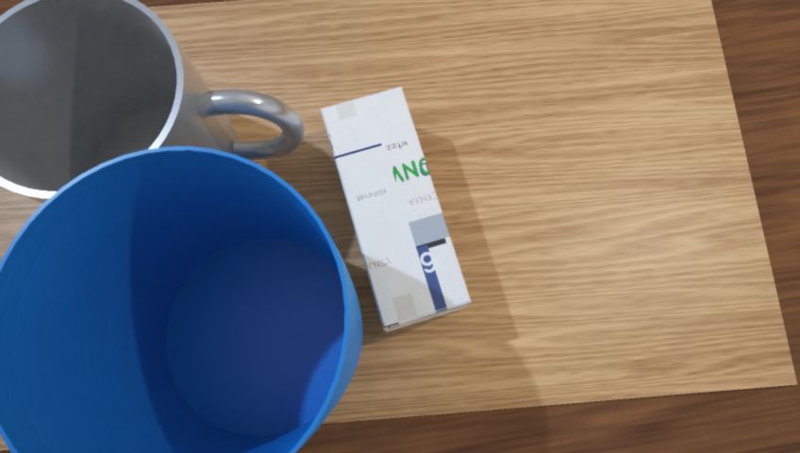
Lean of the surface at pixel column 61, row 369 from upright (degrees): 1
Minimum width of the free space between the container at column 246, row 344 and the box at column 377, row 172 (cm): 0.7
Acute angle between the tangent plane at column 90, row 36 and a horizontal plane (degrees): 89
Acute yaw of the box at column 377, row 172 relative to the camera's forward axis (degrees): 16
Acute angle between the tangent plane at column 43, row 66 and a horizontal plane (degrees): 89
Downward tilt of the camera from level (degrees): 77
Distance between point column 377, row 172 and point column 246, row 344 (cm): 10.6
